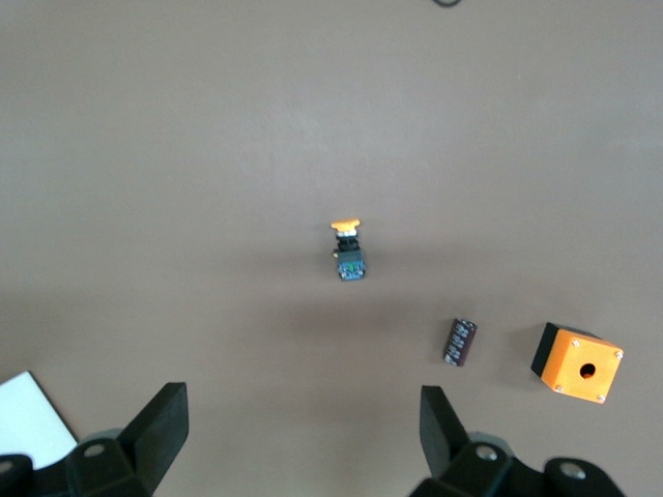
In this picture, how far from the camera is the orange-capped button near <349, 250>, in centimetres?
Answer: Roughly 53.5 cm
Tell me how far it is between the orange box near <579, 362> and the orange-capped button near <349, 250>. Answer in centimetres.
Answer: Roughly 33.7 cm
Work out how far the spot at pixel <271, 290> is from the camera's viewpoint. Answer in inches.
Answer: Roughly 22.4 in
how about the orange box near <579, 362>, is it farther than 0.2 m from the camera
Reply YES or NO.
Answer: YES
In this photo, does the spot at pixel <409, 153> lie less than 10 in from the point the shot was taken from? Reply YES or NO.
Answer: NO
